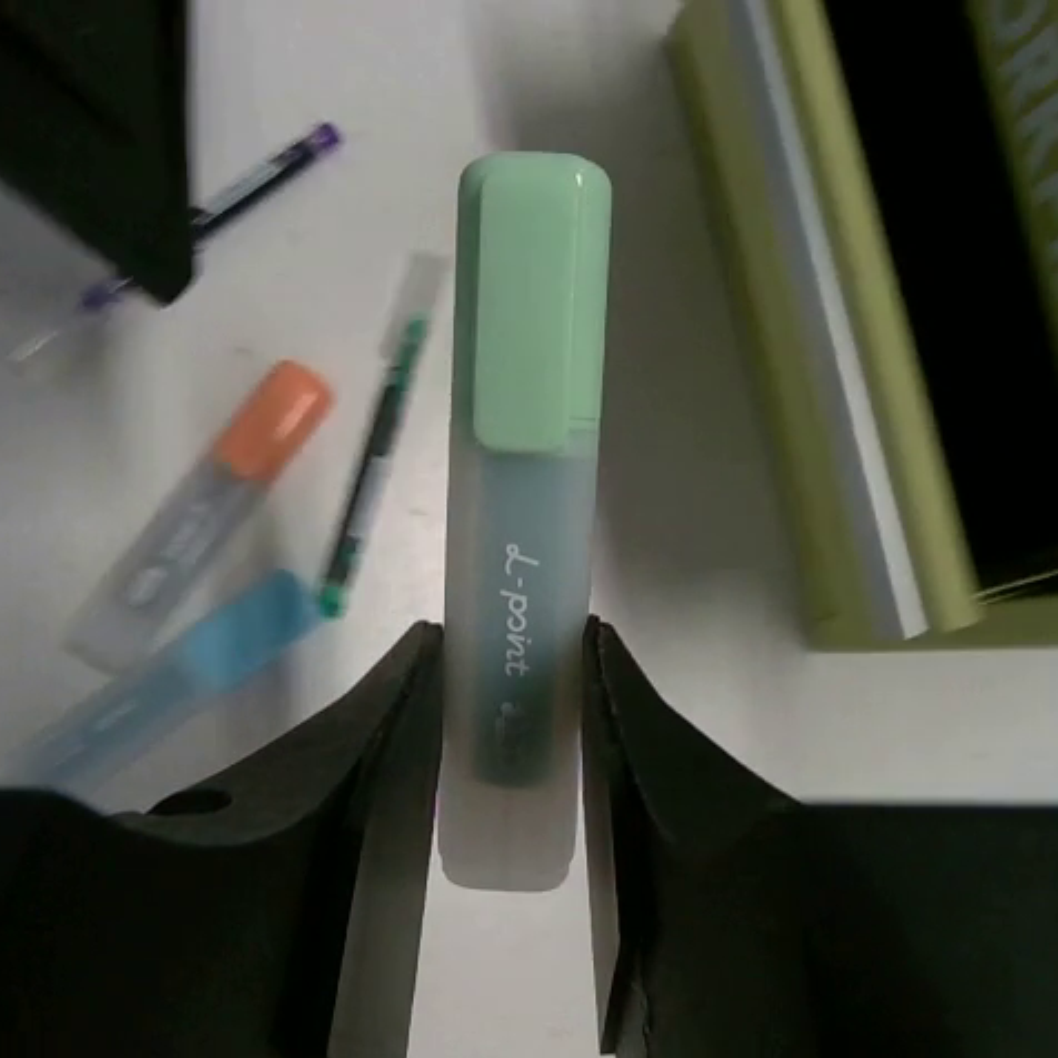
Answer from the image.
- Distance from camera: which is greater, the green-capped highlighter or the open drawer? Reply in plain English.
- Of the green-capped highlighter and the open drawer, the camera is farther from the open drawer.
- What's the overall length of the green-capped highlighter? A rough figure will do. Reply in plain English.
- From one end to the other, the green-capped highlighter is roughly 0.11 m.
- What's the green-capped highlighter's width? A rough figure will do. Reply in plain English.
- Side to side, the width of the green-capped highlighter is about 0.02 m.
